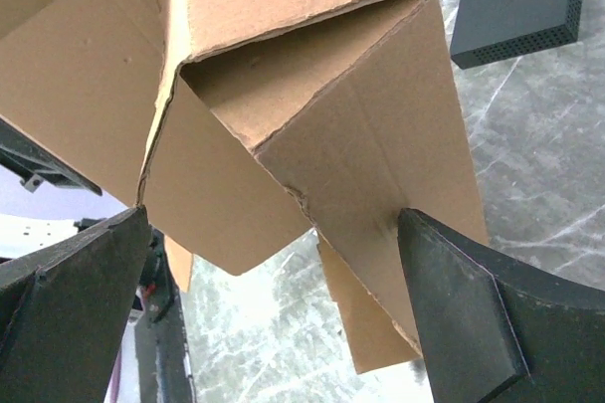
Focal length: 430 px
Compute the distance from the fingertips to the box located at (275,95).
1: 6 cm
2: 24 cm
3: 11 cm
Answer:
1
